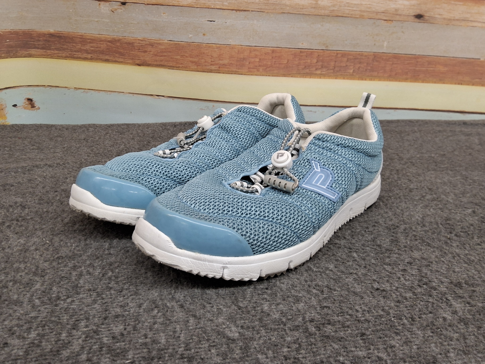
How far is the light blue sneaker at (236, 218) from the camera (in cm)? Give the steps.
Opposite edges: (132, 241), (373, 97)
True size parallel to the image plane ≈ 23.7 cm
Size in pixels = √((373 - 132)² + (241 - 97)²) = 281 px
Focal length ≈ 350 px
Depth = focal length × true size / size in pixels = 350 × 23.7 / 281 = 29.5 cm
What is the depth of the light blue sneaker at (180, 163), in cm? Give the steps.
Opposite edges: (75, 209), (301, 111)
True size parallel to the image plane ≈ 25.8 cm
Size in pixels = √((301 - 75)² + (209 - 111)²) = 246 px
Depth = focal length × true size / size in pixels = 350 × 25.8 / 246 = 36.7 cm
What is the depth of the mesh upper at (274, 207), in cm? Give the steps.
Opposite edges: (178, 247), (381, 131)
True size parallel to the image plane ≈ 20.2 cm
Size in pixels = √((381 - 178)² + (247 - 131)²) = 234 px
Depth = focal length × true size / size in pixels = 350 × 20.2 / 234 = 30.2 cm
